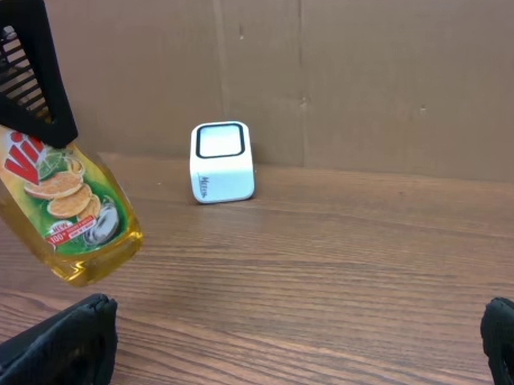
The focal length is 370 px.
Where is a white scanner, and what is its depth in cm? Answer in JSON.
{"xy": [219, 155], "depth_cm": 53.3}
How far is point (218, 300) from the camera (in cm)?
35.9
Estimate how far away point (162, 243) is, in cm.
44.9
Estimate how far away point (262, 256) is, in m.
0.421
